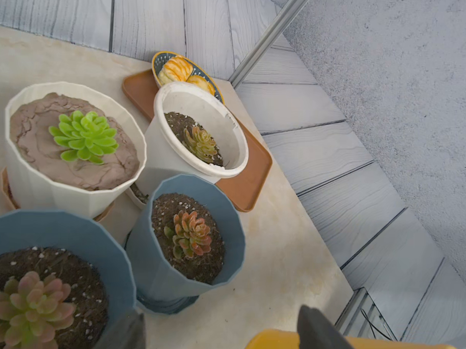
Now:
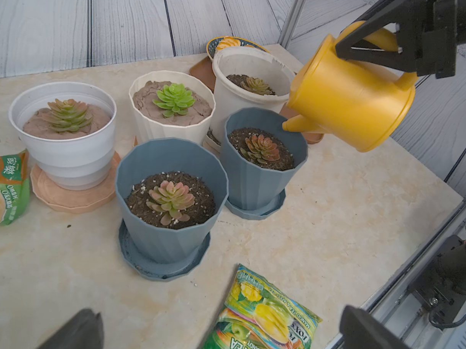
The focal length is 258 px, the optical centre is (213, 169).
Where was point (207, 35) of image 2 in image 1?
[157, 43]
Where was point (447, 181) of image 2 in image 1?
[342, 269]
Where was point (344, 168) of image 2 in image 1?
[266, 247]
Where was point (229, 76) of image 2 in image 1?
[172, 115]
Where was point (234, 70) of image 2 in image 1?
[180, 109]
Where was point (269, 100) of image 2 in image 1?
[215, 172]
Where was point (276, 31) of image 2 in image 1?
[231, 68]
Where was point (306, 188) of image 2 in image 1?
hidden
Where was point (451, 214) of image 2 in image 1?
[343, 309]
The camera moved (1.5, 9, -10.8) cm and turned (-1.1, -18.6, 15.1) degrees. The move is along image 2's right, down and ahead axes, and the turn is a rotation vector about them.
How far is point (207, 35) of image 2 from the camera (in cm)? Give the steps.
Same point in image 1: (157, 43)
Lens distortion: small, but non-square pixels can throw off triangulation
Depth ~ 76.7 cm
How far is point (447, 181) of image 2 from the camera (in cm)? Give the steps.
Same point in image 1: (342, 269)
Lens distortion: small, but non-square pixels can throw off triangulation
Depth ~ 68.3 cm
